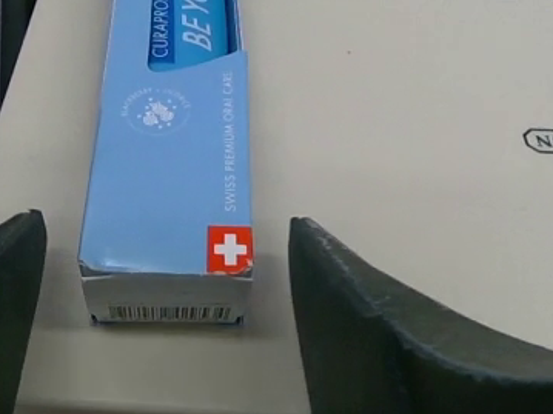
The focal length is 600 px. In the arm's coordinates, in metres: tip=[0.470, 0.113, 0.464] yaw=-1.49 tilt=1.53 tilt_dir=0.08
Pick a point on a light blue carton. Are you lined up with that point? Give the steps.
Light blue carton: at (165, 253)
Going straight down, the gripper lands at: (164, 227)
Error right in the image ≈ 0.001 m
Error up in the image ≈ -0.017 m
Image right, in the arm's axes = (cos(yaw), sin(yaw)) = (cos(-1.49), sin(-1.49)) = (0.081, -0.997)
Image up, in the arm's axes = (-sin(yaw), cos(yaw)) = (0.997, 0.081)
Move = error right × image right + error up × image up = 0.001 × (0.081, -0.997) + (-0.017) × (0.997, 0.081) = (-0.017, -0.002) m
Target = tip + move = (0.470, 0.113) + (-0.017, -0.002) = (0.453, 0.111) m
Length of the move = √((-0.017)² + (-0.002)²) = 0.017 m
Lined up (within 0.02 m)? 0.017 < 0.02, so yes
